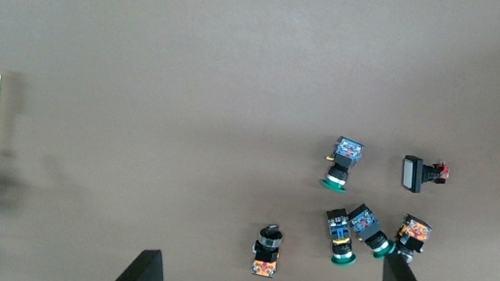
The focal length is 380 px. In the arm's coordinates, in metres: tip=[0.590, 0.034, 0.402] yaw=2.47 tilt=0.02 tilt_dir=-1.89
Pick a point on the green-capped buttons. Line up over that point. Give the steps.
Green-capped buttons: at (342, 234)
Where the gripper would land: (294, 138)
Offset right in the image ≈ 0.069 m
Offset up in the image ≈ -0.140 m
Image right, in the arm's axes = (cos(yaw), sin(yaw)) = (cos(2.47), sin(2.47)) = (-0.783, 0.622)
Image up, in the arm's axes = (-sin(yaw), cos(yaw)) = (-0.622, -0.783)
Move = offset right × image right + offset up × image up = 0.069 × (-0.783, 0.622) + (-0.140) × (-0.622, -0.783) = (0.033, 0.153) m
New position = tip + move = (0.590, 0.034) + (0.033, 0.153) = (0.623, 0.187) m
Length of the move = √(0.033² + 0.153²) = 0.157 m
Lined up to begin with (within 0.02 m)? 0.157 ≥ 0.02, so no
